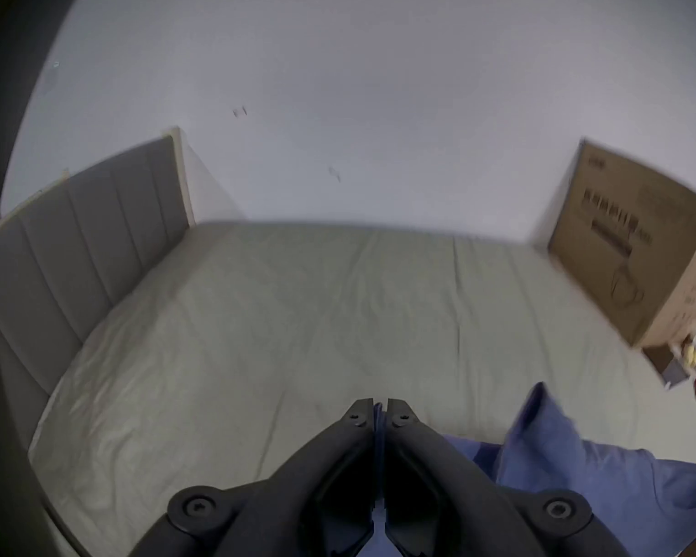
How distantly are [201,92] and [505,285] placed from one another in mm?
1188

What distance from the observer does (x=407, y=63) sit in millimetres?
602

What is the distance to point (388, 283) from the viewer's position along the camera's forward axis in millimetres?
632

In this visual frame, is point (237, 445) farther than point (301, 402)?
No

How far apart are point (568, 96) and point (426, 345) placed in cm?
101.4

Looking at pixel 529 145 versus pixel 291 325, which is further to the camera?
pixel 529 145

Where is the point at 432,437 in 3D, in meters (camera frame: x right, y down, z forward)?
(0.027, 0.054, 0.073)

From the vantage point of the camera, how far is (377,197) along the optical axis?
2.873ft

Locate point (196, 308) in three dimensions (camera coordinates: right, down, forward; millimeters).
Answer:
(-350, 66, 535)

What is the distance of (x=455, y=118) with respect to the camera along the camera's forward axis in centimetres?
68.8

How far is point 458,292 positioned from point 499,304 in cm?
11.1

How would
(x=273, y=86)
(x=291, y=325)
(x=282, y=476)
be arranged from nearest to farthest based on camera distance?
(x=282, y=476) → (x=291, y=325) → (x=273, y=86)

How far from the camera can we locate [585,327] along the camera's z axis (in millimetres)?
498

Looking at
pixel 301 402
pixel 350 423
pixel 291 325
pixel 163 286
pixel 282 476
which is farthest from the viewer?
pixel 163 286

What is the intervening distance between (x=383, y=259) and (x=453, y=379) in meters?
0.406

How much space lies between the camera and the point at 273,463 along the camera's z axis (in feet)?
0.948

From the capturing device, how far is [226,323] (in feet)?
1.652

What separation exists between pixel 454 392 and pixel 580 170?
0.985 metres

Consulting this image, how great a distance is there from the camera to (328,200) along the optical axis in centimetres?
89.6

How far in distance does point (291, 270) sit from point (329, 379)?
338mm

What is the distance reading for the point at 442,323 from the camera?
0.518 m

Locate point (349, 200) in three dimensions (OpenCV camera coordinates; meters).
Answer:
(0.001, -0.275, 0.891)

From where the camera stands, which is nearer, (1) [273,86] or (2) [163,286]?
(2) [163,286]
